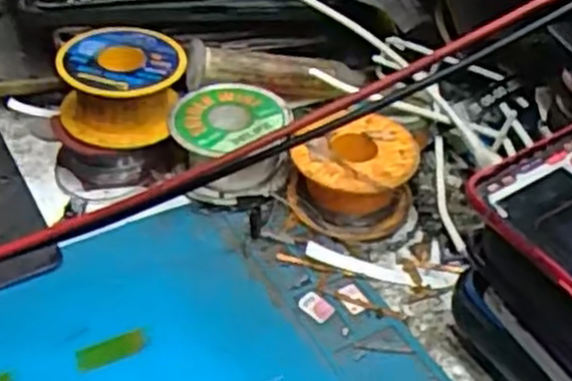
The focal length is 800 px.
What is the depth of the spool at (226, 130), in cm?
36.3
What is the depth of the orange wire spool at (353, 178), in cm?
34.5
